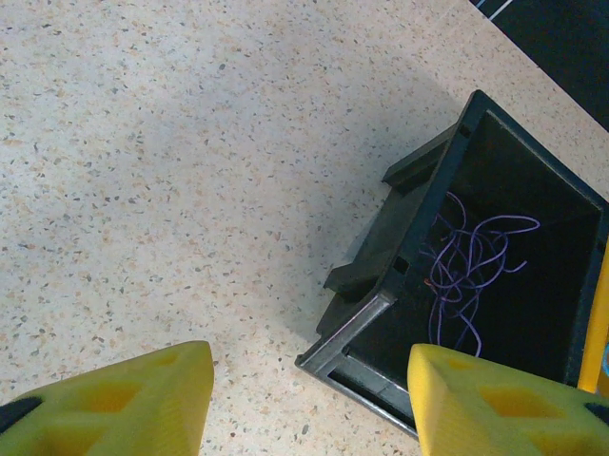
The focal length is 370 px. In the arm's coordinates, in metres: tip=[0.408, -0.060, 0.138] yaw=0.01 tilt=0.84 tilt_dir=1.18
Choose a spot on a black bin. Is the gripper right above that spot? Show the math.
Black bin: at (534, 313)
Spot straight below the gripper: (220, 347)
Offset right in the picture ≈ 0.176 m
Offset up in the picture ≈ 0.019 m
Picture right, in the arm's axes = (cos(yaw), sin(yaw)) = (cos(0.01), sin(0.01)) = (1.000, 0.010)
Picture up, in the arm's axes = (-sin(yaw), cos(yaw)) = (-0.010, 1.000)
Move = offset right · picture right + offset up · picture up = 0.176 · (1.000, 0.010) + 0.019 · (-0.010, 1.000) = (0.176, 0.021) m
New position = tip + move = (0.408, -0.060) + (0.176, 0.021) = (0.584, -0.039) m
Distance to move = √(0.176² + 0.021²) = 0.177 m
Lined up (within 0.02 m)? 0.177 ≥ 0.02, so no
